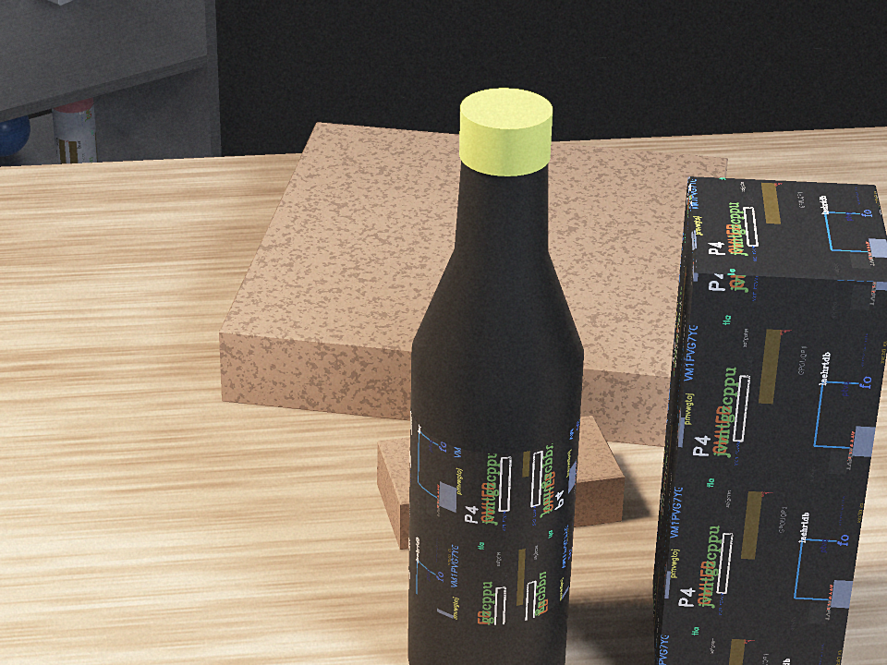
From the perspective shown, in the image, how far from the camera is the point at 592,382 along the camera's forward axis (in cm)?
94.3

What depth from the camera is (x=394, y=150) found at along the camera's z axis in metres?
1.108

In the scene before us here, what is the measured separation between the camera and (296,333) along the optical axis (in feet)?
3.143

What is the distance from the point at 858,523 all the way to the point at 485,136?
0.196 meters

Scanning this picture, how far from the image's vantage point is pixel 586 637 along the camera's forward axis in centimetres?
84.5

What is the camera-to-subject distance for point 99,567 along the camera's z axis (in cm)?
87.7

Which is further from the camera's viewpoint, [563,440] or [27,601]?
[27,601]

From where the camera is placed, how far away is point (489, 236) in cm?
72.2

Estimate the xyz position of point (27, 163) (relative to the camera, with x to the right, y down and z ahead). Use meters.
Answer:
(-0.484, -0.196, 2.554)

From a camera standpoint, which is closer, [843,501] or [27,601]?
[843,501]

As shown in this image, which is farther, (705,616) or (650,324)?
(650,324)

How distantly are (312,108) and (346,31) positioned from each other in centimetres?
23.4

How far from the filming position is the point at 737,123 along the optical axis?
270.5 centimetres

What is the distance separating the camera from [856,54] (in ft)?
9.465

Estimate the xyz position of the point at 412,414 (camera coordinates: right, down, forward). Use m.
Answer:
(-0.011, 0.029, 0.768)

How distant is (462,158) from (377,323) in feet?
0.845

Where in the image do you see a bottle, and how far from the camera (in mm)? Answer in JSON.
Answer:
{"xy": [495, 411], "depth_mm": 740}

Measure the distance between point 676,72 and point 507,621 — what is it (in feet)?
6.902
